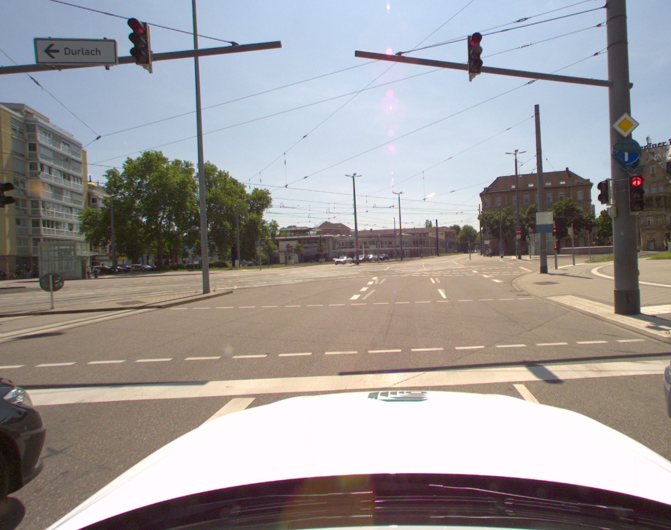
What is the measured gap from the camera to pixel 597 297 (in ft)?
32.7

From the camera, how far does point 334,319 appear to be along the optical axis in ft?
29.1

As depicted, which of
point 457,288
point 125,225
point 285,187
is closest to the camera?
point 457,288

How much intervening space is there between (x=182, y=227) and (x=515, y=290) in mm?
60973

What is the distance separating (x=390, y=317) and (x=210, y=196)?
63.3 meters

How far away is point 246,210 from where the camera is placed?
8065 centimetres

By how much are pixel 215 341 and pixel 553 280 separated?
1535cm

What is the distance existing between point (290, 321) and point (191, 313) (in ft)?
11.7

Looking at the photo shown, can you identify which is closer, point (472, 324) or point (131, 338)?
point (472, 324)

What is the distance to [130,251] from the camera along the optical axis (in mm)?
57920

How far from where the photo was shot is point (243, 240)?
7671 centimetres

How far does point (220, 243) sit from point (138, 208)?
13.5 metres

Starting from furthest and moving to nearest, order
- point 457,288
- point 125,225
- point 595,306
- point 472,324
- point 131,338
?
point 125,225
point 457,288
point 595,306
point 131,338
point 472,324

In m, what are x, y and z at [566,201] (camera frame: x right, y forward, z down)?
(48.06, 68.22, -12.93)

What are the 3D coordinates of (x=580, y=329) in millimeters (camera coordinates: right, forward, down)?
(4814, 6446, 1257)

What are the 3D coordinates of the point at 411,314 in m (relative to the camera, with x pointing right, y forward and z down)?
(1.98, 9.06, 1.25)

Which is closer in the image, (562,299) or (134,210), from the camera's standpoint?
(562,299)

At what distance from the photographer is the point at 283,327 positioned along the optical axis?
27.2 ft

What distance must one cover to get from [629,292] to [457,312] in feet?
20.9

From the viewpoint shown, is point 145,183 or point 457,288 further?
point 145,183

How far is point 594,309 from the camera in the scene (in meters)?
8.37

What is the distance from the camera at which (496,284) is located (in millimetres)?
16009

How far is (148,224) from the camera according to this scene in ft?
230
